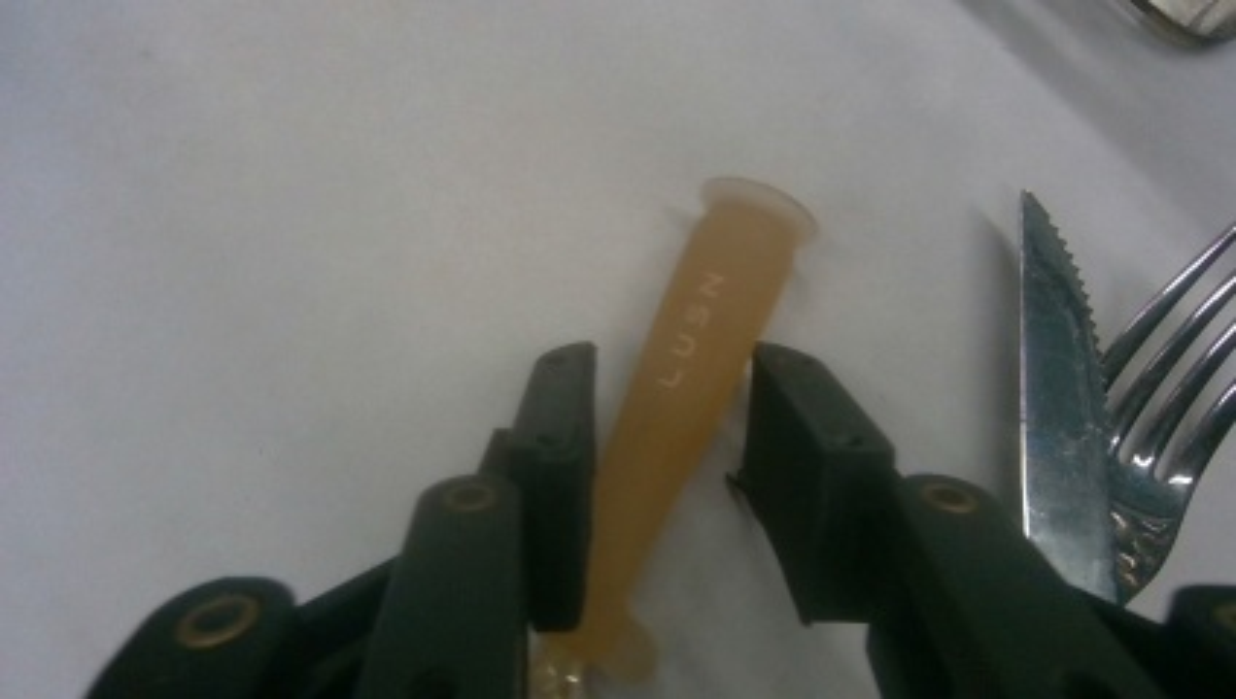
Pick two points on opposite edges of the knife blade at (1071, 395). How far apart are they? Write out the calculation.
Physical span ≈ 1.4 cm
Opposite edges: (1023, 398), (1104, 394)
Span in pixels = sqrt((1104 - 1023)^2 + (398 - 394)^2) = 81 px
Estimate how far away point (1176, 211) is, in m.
0.120
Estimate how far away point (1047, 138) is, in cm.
12.3
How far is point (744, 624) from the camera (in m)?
0.106
